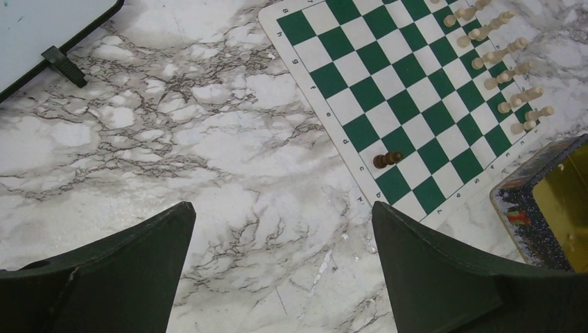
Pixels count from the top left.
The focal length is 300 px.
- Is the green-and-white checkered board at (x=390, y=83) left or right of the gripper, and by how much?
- right: 13.0 cm
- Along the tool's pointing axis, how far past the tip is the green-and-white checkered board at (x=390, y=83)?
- 25.2 cm
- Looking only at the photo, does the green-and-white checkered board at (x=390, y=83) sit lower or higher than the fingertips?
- higher
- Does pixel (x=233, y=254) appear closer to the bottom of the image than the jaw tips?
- yes
